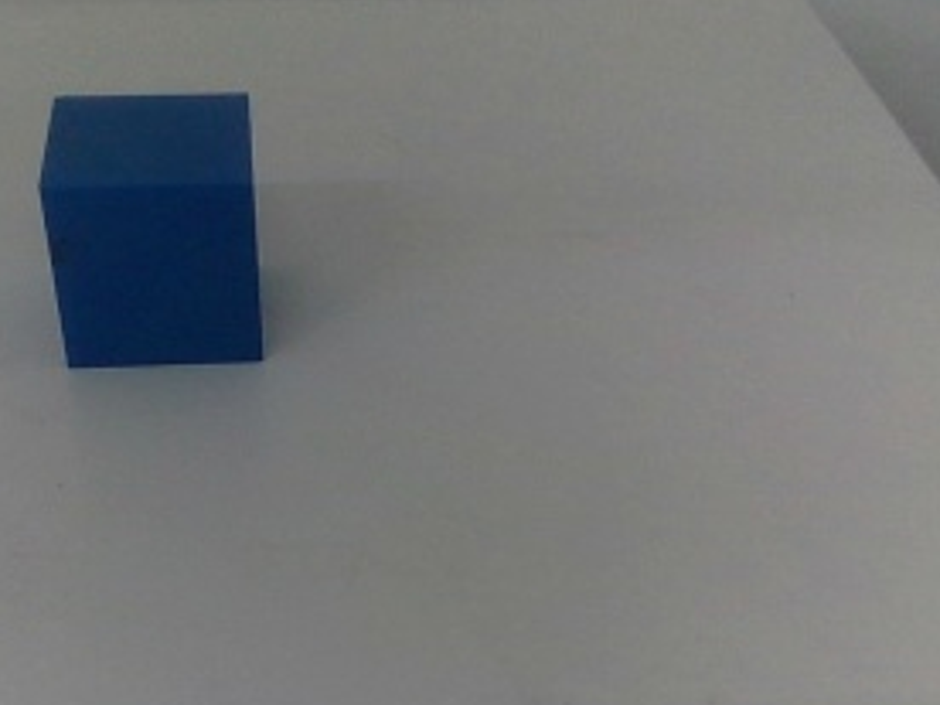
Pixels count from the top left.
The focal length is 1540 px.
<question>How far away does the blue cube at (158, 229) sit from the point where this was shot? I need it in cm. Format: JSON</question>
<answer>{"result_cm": 37.1}</answer>
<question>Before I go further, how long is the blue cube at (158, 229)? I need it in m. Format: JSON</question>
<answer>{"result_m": 0.070}</answer>
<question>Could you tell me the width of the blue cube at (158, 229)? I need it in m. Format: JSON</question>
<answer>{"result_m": 0.050}</answer>
